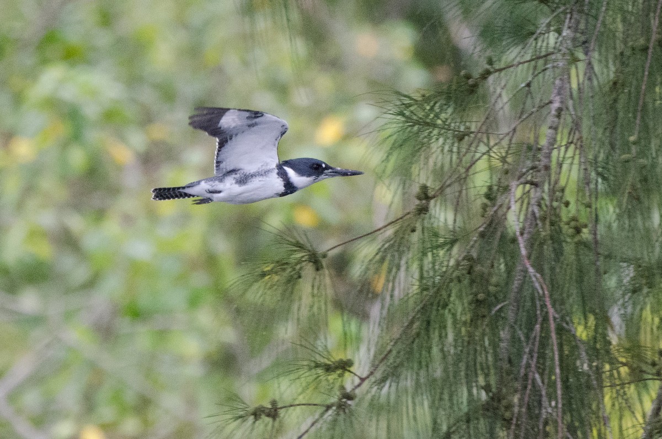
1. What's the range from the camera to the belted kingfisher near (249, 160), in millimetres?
1741 millimetres, roughly.
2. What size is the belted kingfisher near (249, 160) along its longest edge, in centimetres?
Around 31.0 centimetres, longest side.
